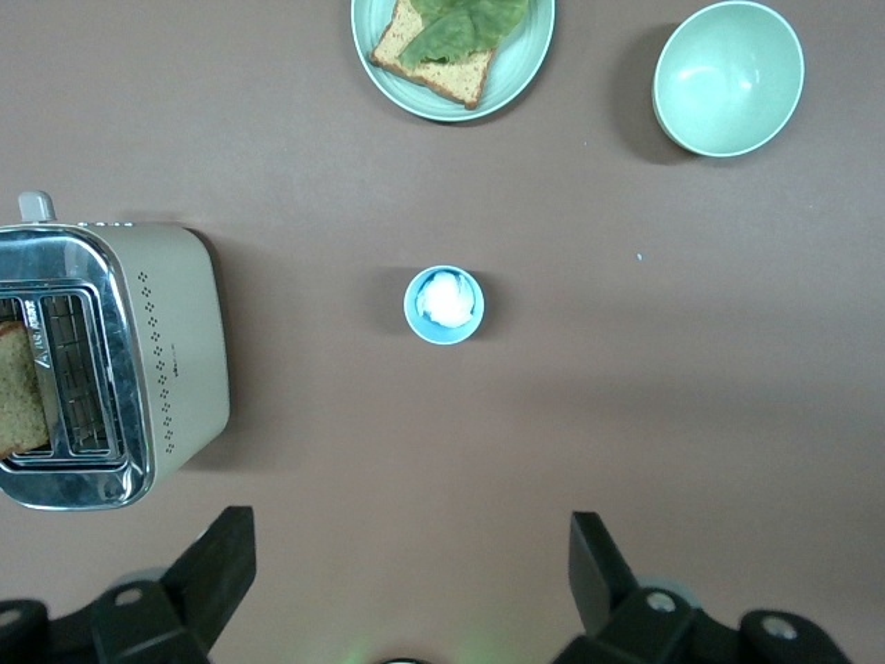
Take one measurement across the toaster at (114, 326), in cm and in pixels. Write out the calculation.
Real span: about 25.2 cm
Edges: (114, 223), (114, 506)
Span in pixels = 506 - 223 = 283 px
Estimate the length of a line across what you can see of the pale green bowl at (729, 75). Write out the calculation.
Real span: about 13.3 cm
Edges: (666, 47), (793, 111)
Span in pixels = sqrt((793 - 666)^2 + (111 - 47)^2) = 142 px
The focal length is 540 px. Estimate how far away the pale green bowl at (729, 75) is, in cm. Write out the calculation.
Distance = focal length * real span / span in pixels = 540 * 13.3 / 142 = 50.6 cm
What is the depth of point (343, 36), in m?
0.549
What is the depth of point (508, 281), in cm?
59.1
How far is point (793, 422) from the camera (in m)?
0.605
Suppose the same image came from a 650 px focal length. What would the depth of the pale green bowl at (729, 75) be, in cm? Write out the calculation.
Distance = focal length * real span / span in pixels = 650 * 13.3 / 142 = 60.9 cm
